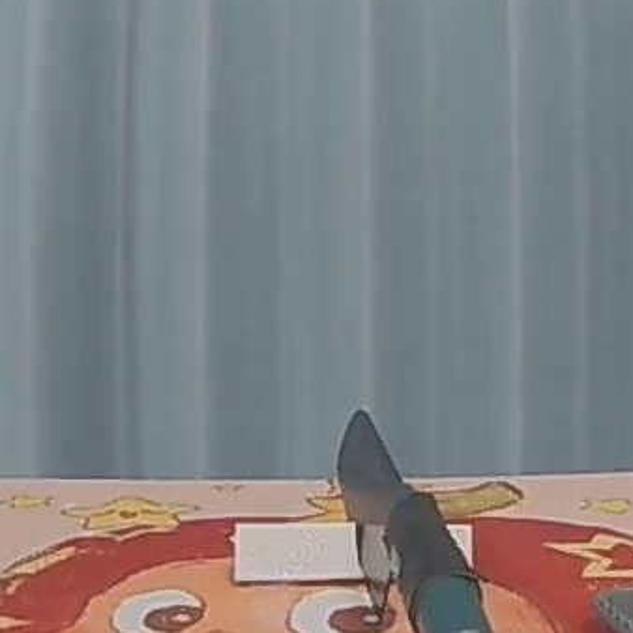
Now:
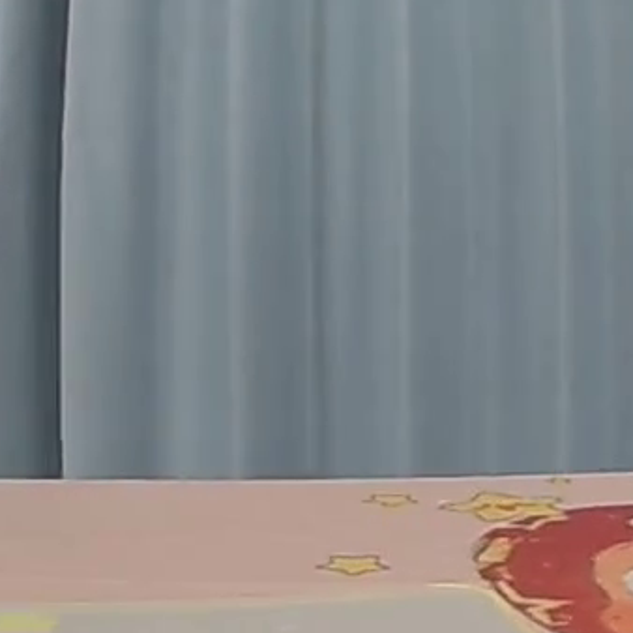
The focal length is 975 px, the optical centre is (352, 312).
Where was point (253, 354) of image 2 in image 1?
[52, 348]
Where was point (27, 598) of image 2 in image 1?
out of view
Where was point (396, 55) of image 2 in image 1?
[198, 40]
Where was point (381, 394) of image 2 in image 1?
[179, 389]
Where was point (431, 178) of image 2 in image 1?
[234, 168]
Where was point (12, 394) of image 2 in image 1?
out of view
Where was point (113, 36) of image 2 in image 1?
out of view
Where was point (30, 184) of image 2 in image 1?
out of view
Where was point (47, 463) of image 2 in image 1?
out of view
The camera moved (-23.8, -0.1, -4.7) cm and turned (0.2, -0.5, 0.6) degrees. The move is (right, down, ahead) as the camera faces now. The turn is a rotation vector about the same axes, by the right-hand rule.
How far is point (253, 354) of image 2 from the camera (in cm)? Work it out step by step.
Match in image 1: (52, 348)
Lens distortion: too large to triangulate
Depth by eye ≈ 123.6 cm
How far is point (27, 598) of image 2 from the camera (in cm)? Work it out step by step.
Match in image 1: out of view, so can't triangulate
Depth by eye ≈ 44.8 cm
